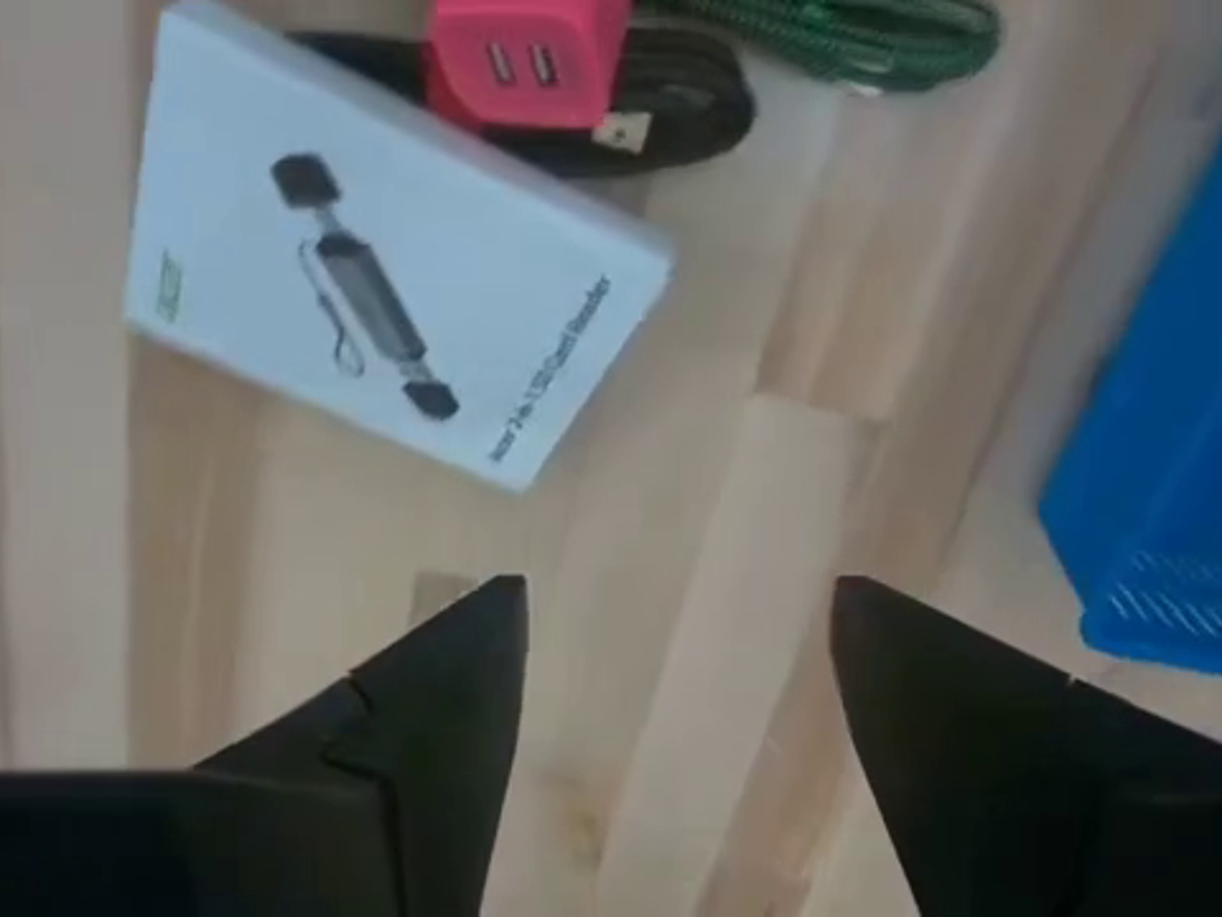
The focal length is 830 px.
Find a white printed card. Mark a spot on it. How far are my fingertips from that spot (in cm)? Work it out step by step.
Where the fingertips would meet: pixel (687, 605), depth ≈ 10.9 cm
White printed card: pixel (398, 243), depth ≈ 18.9 cm
Forward = object depth - fingertip depth = 18.9 - 10.9 = 8.0 cm
Right of the fingertips ≈ -5.8 cm
Down from the fingertips ≈ -6.9 cm
Distance = √(forward² + right² + down²) = √(8.0² + (-5.8)² + (-6.9)²) = 12.1 cm
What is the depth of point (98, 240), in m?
0.220
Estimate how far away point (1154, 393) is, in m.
0.214
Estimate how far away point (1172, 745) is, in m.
0.062
